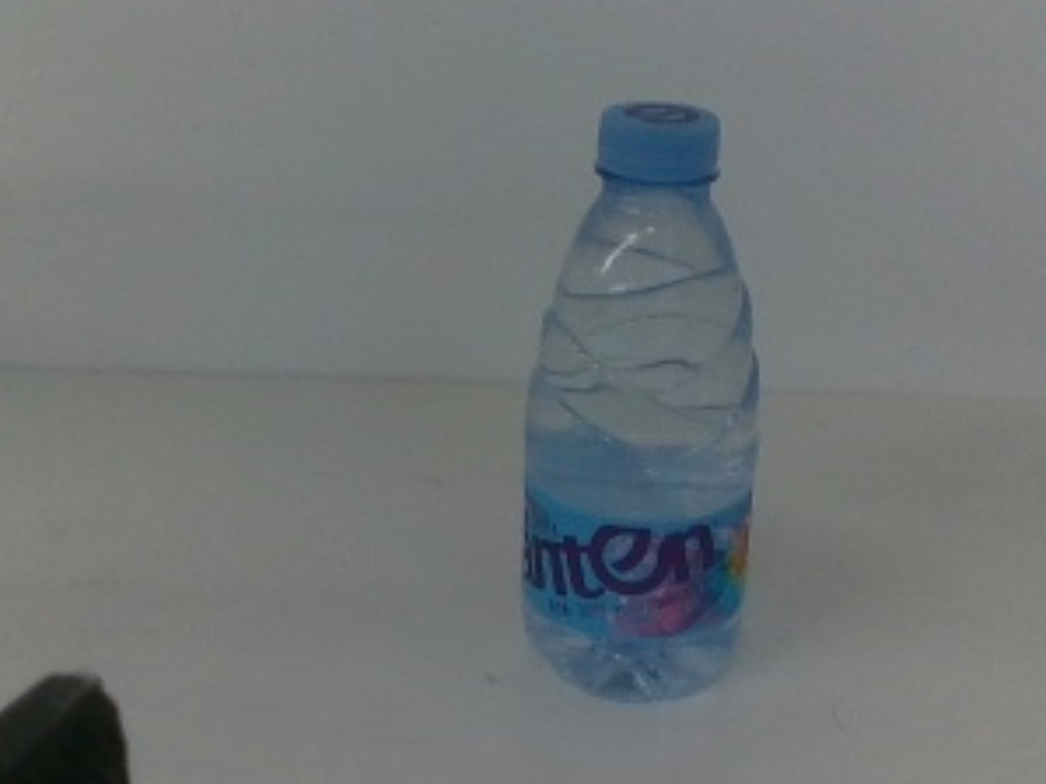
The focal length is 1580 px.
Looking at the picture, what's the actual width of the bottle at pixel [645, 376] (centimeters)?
6.3 cm

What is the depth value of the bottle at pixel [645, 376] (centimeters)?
The bottle at pixel [645, 376] sits about 42.8 cm away.

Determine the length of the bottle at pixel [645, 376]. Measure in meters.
That's around 0.169 m.

